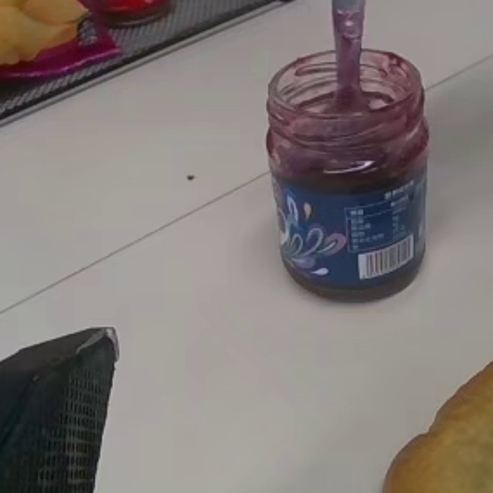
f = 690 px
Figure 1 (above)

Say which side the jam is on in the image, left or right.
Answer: right
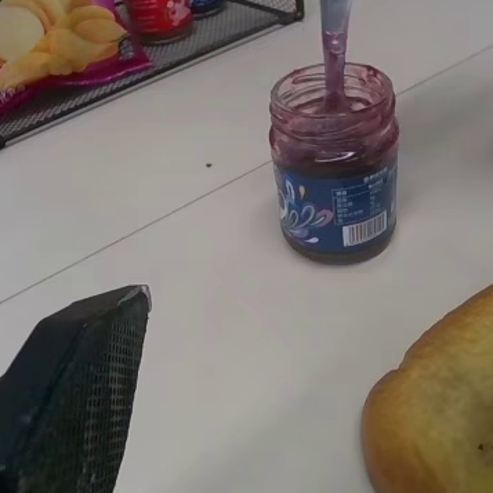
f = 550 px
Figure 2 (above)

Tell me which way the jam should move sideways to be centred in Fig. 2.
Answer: left
